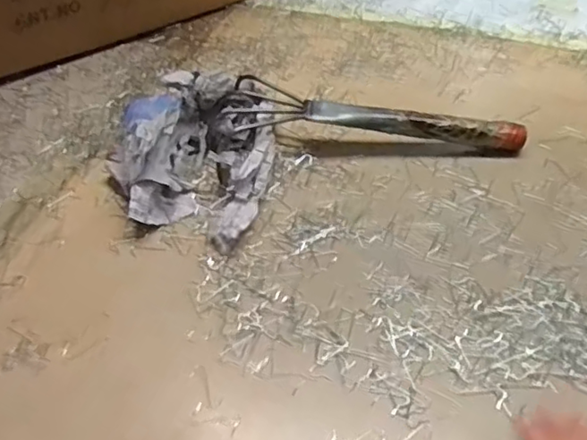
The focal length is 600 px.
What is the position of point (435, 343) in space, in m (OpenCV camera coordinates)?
(0.102, 0.090, 0.451)

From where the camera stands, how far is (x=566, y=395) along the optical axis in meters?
0.419

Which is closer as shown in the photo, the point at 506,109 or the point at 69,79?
the point at 506,109

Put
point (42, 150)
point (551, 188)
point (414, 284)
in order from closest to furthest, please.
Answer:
point (414, 284), point (551, 188), point (42, 150)

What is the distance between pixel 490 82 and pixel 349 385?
0.412 metres

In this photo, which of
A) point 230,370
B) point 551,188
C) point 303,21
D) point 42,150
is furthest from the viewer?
point 303,21

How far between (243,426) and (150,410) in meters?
0.065

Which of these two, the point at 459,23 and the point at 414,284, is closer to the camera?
the point at 414,284

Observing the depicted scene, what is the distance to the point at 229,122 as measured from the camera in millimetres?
587

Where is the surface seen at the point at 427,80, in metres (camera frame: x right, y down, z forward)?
(0.150, -0.160, 0.695)

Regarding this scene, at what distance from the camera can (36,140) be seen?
25.24 inches

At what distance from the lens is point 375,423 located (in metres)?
0.409

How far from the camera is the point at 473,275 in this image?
49.5 cm

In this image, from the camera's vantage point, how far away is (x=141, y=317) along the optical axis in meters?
0.471

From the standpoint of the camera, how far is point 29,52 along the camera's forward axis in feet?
2.334

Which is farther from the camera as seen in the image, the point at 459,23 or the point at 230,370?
the point at 459,23

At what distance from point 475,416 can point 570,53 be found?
0.486 meters

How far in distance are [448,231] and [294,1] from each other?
462mm

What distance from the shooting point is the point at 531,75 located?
2.263ft

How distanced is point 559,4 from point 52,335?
721mm

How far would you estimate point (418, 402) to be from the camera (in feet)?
1.375

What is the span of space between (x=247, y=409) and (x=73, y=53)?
543 millimetres

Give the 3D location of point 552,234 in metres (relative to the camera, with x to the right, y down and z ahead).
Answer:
(0.215, 0.012, 0.525)
